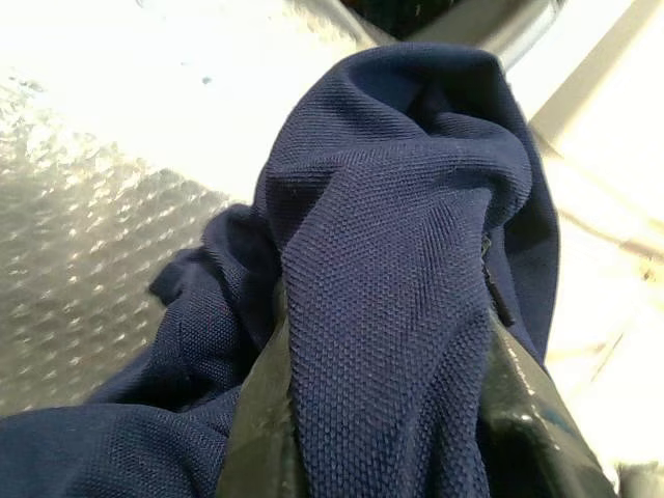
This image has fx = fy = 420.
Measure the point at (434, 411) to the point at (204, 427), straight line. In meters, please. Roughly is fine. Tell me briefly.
0.04 m or so.

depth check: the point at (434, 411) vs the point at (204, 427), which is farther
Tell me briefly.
That's the point at (204, 427).

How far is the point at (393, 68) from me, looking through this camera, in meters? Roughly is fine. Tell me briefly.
I'd say 0.10 m.

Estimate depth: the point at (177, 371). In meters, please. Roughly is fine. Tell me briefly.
About 0.10 m.

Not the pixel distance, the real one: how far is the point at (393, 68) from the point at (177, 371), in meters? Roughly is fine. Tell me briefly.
Estimated: 0.09 m.

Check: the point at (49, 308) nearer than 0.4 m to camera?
yes

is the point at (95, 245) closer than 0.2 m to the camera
yes

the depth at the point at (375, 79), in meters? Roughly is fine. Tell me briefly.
Somewhere near 0.10 m.

